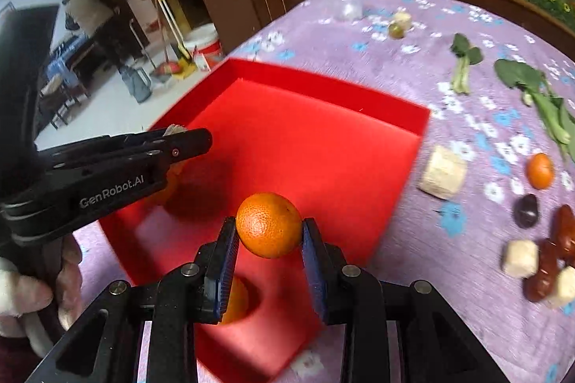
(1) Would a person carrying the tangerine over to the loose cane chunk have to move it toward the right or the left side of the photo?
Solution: Right
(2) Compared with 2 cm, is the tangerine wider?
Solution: Yes
